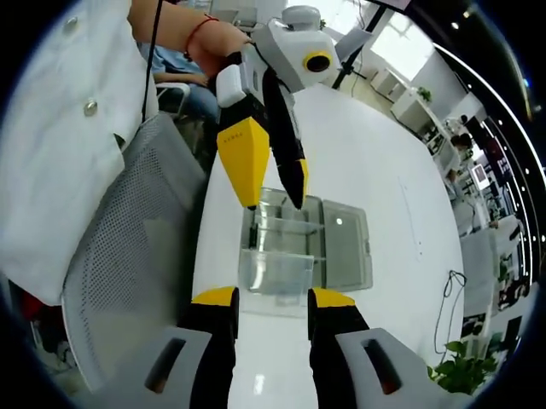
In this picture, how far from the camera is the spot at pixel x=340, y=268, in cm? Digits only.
29.1
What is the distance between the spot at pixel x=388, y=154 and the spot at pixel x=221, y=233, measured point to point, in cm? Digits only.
62.9
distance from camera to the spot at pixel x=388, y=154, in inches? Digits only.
21.8
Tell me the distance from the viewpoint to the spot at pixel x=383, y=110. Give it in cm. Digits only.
276.1
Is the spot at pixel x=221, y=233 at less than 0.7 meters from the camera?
Yes.
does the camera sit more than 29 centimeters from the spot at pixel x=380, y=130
Yes.
